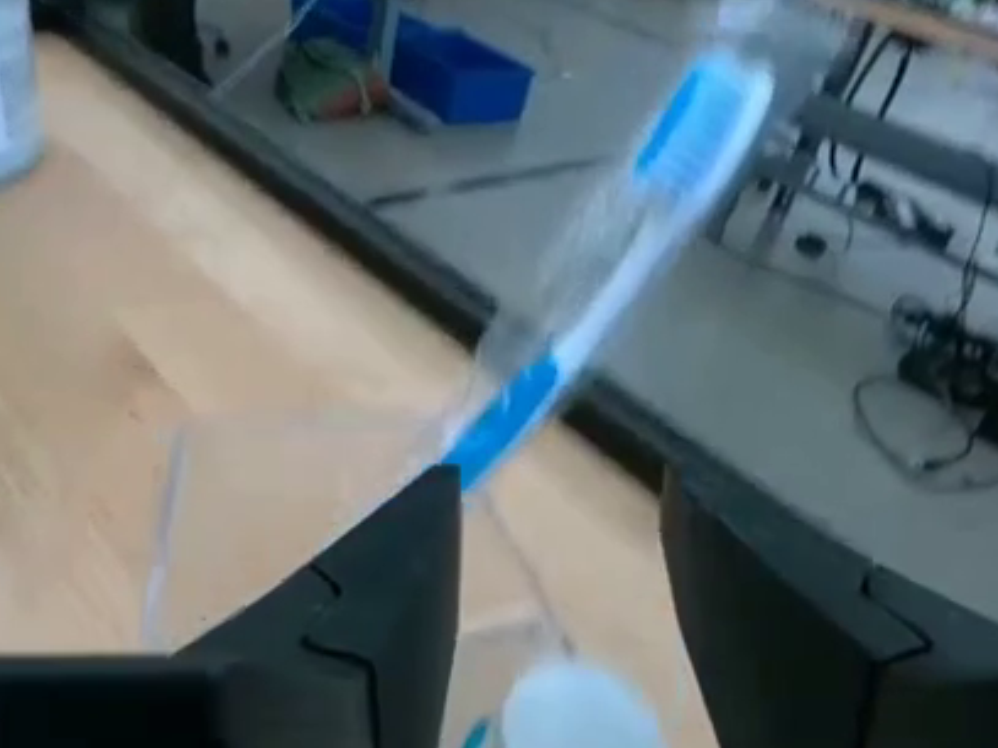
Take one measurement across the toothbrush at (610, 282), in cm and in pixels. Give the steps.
Physical size ≈ 8.9 cm
Opposite edges: (487, 477), (748, 65)
Size in pixels = √((748 - 487)² + (477 - 65)²) = 488 px
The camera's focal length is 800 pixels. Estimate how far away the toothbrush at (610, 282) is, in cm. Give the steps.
Distance from the camera = focal length × physical size / size in pixels = 800 × 8.9 / 488 = 14.6 cm
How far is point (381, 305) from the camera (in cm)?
35.0
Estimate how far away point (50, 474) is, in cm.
23.8
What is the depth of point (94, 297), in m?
0.312
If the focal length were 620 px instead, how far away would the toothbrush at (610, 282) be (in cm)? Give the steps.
Distance from the camera = focal length × physical size / size in pixels = 620 × 8.9 / 488 = 11.3 cm
